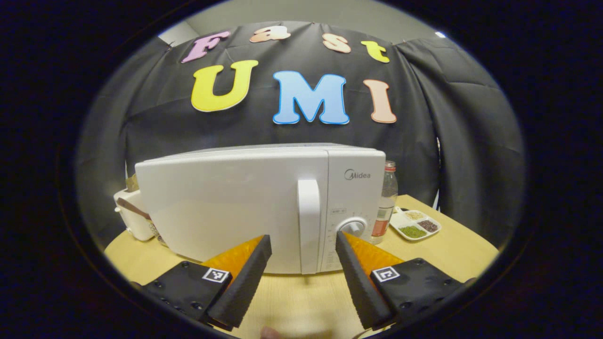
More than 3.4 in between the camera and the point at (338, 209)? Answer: yes
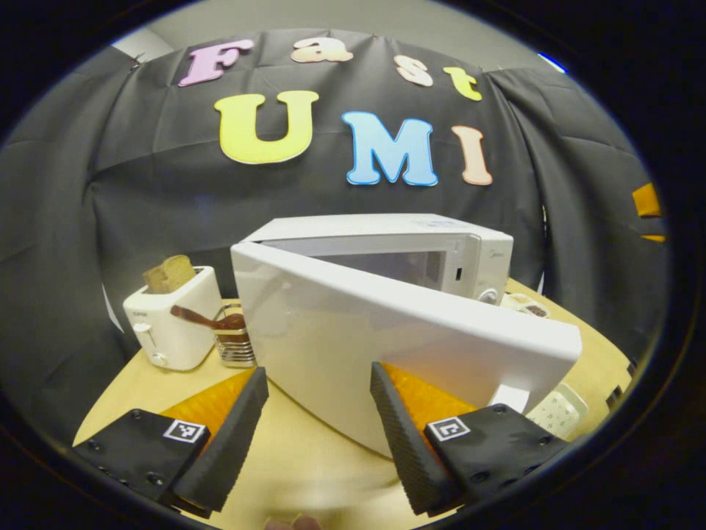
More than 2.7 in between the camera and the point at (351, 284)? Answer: yes
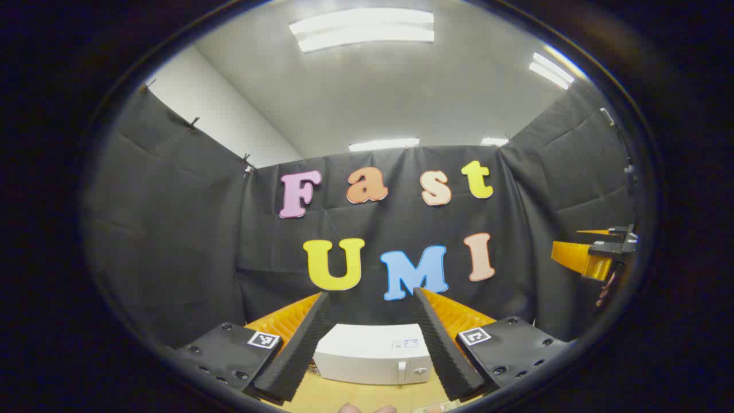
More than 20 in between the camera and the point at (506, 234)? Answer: yes
